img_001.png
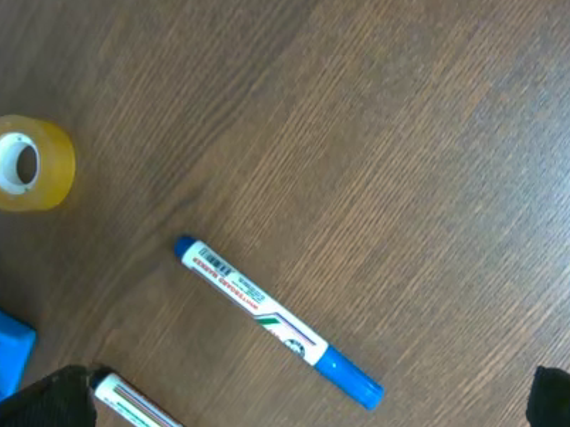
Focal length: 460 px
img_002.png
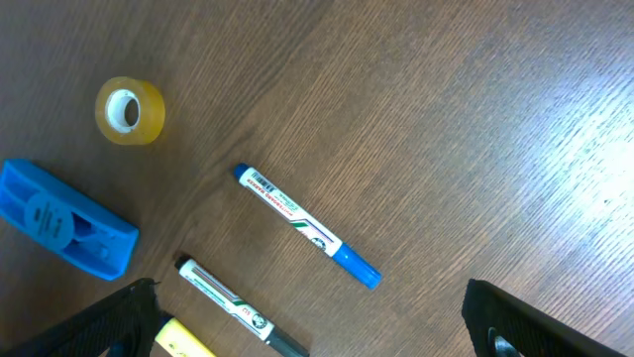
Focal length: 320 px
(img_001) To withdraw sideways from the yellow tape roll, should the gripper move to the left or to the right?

right

